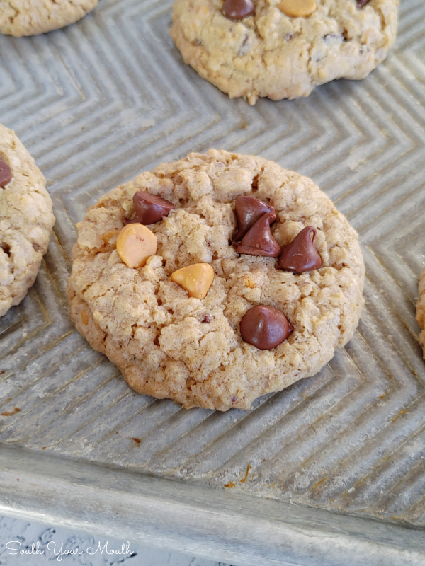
Work out how far point (x=51, y=81) is from the camera's viewpoint.
A. 14.8 inches
B. 8.9 inches
B. 8.9 inches
Work out how far point (x=81, y=343) is from the camera's viewpoint.
A. 7.3 inches
B. 15.8 inches
C. 3.3 inches
D. 1.5 inches
A. 7.3 inches
Work out how far the golden butterscotch morsel located at (x=136, y=245) is from the camera's viewpoint.
A. 6.9 inches
B. 10.8 inches
A. 6.9 inches
Work out how far the chocolate chip located at (x=265, y=327) is from the camera's viewpoint.
A. 3.2 inches
B. 6.5 inches
C. 1.5 inches
B. 6.5 inches
Work out how far point (x=231, y=333) is from the camera's viewpoint.
A. 11.0 inches
B. 6.7 inches
C. 29.8 inches
D. 18.1 inches
B. 6.7 inches
Work out how far point (x=148, y=136) is from the camera's viewpoint.
A. 8.7 inches
B. 16.3 inches
C. 30.6 inches
D. 57.5 inches
A. 8.7 inches
How long would a straight line from the golden butterscotch morsel located at (x=136, y=245) to the chocolate chip located at (x=265, y=327) be?
A. 1.4 inches
B. 4.9 inches
C. 2.6 inches
A. 1.4 inches
Compute the norm of the vector from point (x=51, y=81) to point (x=148, y=136).
A. 1.4 inches
B. 2.5 inches
C. 0.8 inches
D. 0.4 inches
A. 1.4 inches
